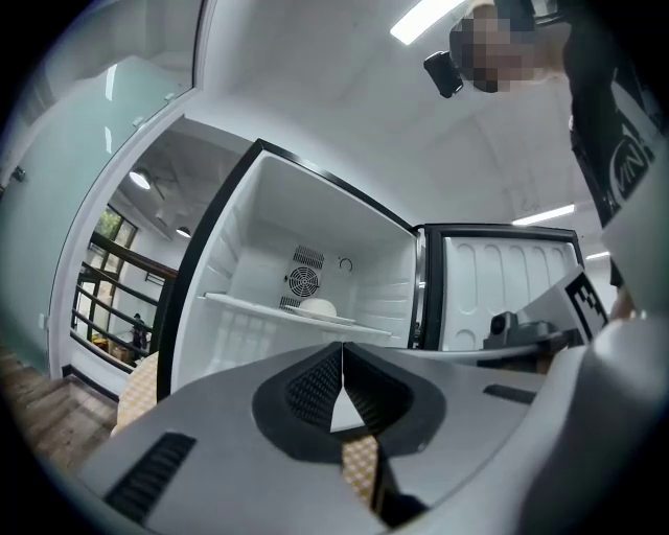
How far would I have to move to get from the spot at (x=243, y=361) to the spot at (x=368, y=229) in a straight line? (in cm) 44.0 cm
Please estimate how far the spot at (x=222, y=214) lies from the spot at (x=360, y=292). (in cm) 40.1 cm
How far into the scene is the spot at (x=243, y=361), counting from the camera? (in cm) 31.3 cm
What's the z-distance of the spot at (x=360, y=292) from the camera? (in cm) 47.5 cm
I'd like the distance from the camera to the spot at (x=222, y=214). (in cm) 17.3 cm
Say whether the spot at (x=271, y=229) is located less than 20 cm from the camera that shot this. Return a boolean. False
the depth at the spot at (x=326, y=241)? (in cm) 46.1 cm
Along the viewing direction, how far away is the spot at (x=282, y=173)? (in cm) 25.0 cm
